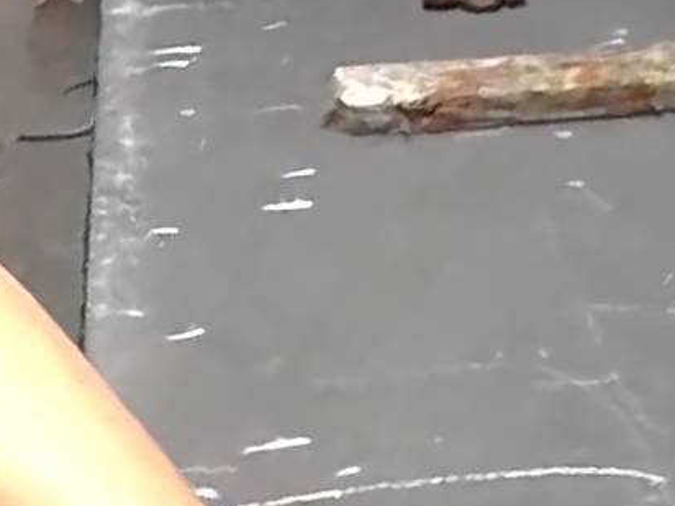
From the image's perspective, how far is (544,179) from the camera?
2.012 feet

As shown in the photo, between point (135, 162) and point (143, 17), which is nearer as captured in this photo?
point (135, 162)

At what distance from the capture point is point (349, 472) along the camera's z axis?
17.89 inches

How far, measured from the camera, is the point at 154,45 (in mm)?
732

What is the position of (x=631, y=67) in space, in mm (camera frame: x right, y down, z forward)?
(188, -119, 652)

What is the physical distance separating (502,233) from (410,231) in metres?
0.053

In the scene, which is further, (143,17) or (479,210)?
(143,17)

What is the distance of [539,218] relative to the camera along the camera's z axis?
59.4 centimetres

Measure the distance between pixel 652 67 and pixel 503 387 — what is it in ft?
0.890

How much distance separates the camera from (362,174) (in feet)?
2.043

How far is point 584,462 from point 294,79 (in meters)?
0.337

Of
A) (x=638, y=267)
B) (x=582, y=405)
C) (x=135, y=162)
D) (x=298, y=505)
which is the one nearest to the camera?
(x=298, y=505)

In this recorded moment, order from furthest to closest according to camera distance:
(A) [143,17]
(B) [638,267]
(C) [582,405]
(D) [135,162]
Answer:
(A) [143,17], (D) [135,162], (B) [638,267], (C) [582,405]

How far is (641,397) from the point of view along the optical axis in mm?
490

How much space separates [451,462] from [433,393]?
0.041 m

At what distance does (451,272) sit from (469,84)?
151mm

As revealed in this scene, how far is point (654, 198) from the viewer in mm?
596

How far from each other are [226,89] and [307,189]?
12.1 cm

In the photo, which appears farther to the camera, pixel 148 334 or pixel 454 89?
pixel 454 89

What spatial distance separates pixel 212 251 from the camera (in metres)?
0.567

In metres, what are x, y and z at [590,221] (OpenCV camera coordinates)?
(0.148, -0.018, 0.591)

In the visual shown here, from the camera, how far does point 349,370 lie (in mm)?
498

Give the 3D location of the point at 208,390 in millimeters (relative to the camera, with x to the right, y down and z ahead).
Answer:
(-65, 69, 491)
